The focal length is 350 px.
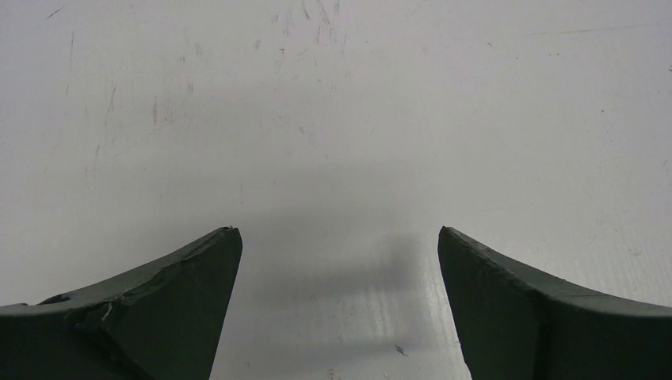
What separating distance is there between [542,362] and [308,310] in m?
0.12

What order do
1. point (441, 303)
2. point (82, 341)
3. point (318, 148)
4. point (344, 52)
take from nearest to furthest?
point (82, 341) < point (441, 303) < point (318, 148) < point (344, 52)

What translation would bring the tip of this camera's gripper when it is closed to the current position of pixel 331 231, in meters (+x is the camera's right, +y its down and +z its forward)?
(-0.004, 0.003, 0.042)

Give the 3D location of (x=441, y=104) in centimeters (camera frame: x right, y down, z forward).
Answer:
(6.3, -5.5, 21.3)

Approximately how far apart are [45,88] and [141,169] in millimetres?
99

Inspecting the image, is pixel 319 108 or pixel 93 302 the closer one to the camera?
pixel 93 302

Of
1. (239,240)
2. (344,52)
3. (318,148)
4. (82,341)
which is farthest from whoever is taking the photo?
(344,52)

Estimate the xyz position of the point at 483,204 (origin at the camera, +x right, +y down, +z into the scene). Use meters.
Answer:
(0.080, 0.007, 0.193)

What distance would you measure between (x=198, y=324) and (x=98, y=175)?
15.3cm

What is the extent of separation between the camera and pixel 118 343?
7.0 cm

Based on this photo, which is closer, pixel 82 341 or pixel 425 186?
pixel 82 341

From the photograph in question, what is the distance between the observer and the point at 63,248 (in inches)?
7.69

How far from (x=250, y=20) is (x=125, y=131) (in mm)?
112

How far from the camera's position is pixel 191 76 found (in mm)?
228

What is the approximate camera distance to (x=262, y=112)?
21.7 cm

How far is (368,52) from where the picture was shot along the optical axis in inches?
8.96

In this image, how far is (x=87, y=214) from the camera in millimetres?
201

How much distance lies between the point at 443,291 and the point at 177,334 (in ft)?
0.43

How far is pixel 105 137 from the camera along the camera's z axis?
0.711 ft

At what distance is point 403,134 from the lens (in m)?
0.21

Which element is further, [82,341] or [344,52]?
[344,52]

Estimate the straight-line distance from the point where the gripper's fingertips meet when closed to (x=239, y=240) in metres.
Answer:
0.04

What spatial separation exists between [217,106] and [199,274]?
0.14 m

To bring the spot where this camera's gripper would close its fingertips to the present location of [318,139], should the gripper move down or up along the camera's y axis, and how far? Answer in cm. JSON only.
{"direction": "up", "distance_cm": 5.1}

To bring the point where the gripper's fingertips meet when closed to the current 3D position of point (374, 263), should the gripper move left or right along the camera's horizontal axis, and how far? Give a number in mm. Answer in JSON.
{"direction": "right", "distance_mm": 19}

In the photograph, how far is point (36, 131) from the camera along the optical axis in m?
0.22

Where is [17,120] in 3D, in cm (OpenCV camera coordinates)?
(-21.3, -4.8, 22.4)
